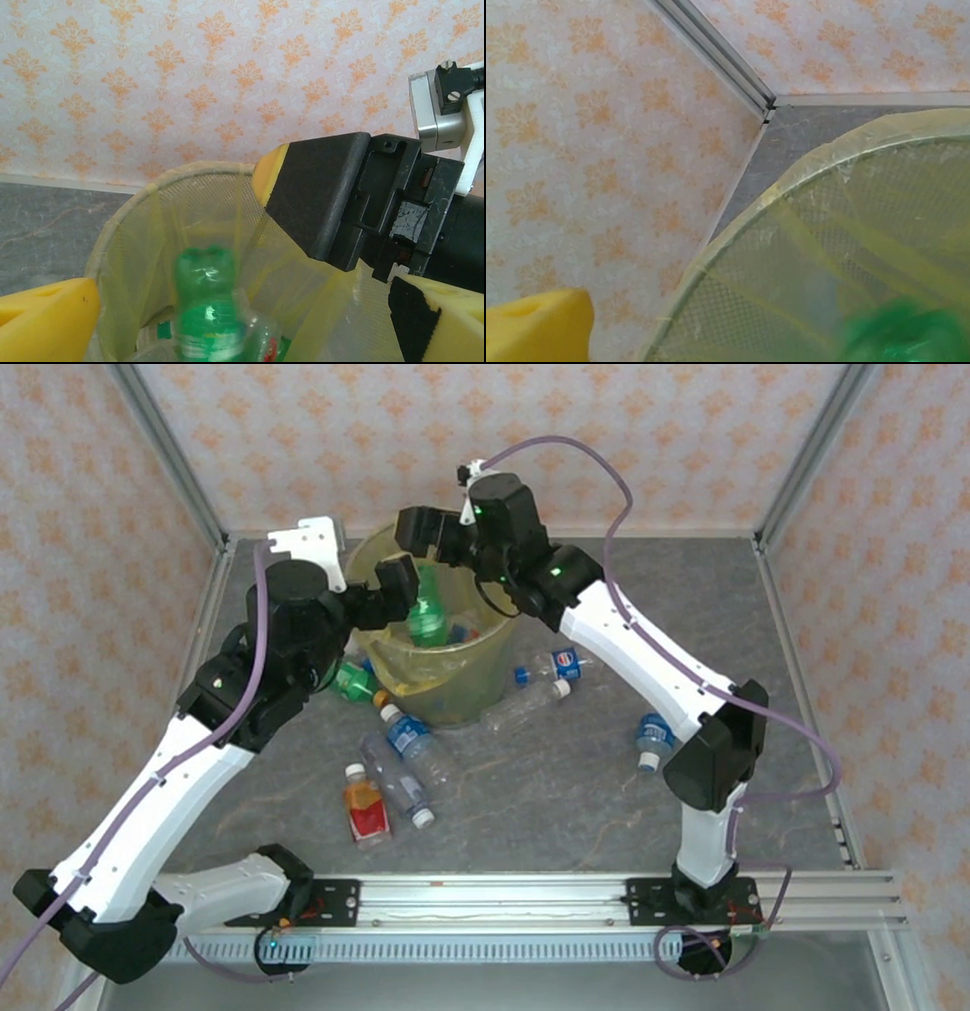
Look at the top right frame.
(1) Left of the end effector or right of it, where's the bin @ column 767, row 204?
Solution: Left, I think.
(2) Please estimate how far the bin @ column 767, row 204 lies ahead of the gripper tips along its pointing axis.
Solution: I'd say 11.3cm.
